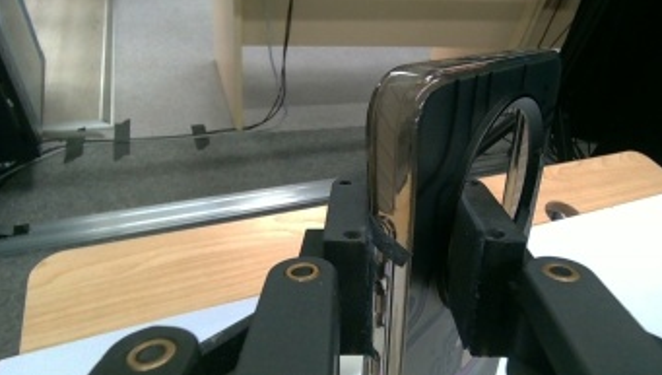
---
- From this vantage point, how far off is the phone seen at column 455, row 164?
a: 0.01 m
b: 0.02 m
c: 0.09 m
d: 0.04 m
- c
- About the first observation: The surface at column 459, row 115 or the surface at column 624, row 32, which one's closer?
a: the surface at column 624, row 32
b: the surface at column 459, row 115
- b
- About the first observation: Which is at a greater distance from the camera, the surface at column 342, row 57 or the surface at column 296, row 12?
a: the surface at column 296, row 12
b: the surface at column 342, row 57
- b
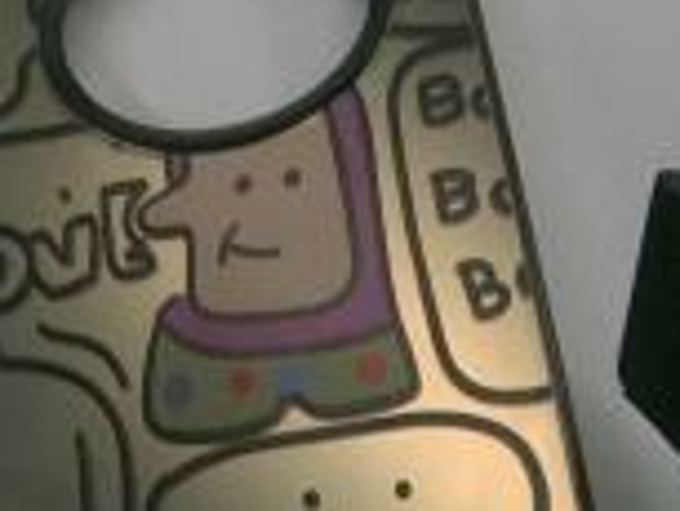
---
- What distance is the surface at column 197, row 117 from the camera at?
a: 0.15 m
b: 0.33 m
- a
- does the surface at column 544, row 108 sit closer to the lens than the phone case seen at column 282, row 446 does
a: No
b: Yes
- a
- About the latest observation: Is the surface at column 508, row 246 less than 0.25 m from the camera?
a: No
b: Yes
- b
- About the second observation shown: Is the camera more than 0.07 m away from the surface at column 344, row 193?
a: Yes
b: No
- a
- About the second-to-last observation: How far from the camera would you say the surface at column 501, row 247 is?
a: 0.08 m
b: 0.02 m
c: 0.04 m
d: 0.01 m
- a
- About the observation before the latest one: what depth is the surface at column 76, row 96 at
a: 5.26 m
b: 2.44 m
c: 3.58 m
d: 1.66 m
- d
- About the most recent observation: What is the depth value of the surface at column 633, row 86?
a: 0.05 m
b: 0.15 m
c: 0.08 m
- b
